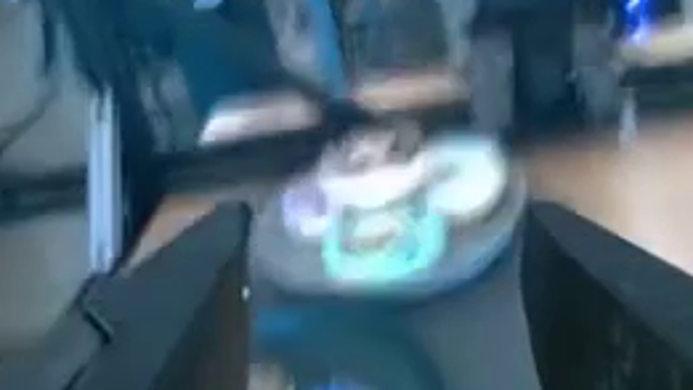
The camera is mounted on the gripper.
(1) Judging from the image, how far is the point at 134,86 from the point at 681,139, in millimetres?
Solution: 444 mm
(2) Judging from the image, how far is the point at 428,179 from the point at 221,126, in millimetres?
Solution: 285 mm
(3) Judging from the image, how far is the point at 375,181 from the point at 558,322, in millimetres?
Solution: 475 mm
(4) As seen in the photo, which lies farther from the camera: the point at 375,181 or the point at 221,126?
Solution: The point at 221,126
